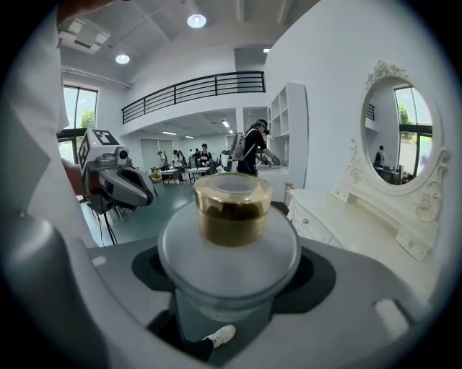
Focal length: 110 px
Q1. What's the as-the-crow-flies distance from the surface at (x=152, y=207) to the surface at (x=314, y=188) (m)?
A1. 3.396 m

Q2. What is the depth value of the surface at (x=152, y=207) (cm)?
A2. That's 245.5 cm.

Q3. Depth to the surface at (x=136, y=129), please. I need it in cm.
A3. About 383.3 cm from the camera.

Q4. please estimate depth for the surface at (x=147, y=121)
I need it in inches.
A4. Approximately 145.3 in.

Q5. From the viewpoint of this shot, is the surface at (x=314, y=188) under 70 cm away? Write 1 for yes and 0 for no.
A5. 0

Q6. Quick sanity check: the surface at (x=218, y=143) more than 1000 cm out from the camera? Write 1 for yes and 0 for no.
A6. 0

